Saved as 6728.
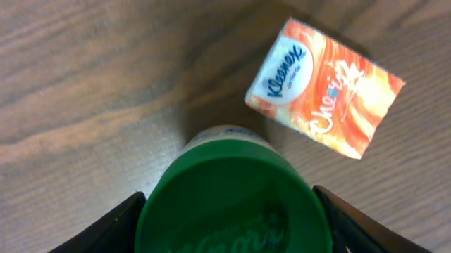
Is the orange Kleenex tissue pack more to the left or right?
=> Right
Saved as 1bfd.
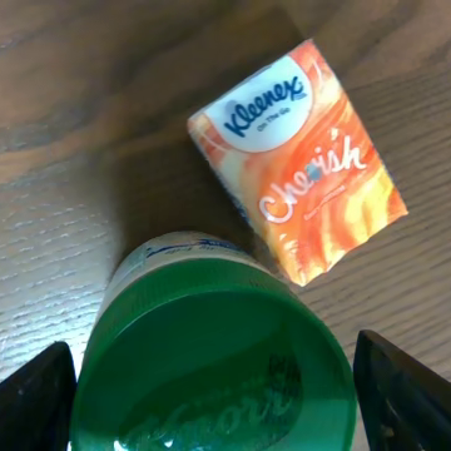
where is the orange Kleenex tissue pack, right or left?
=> Right
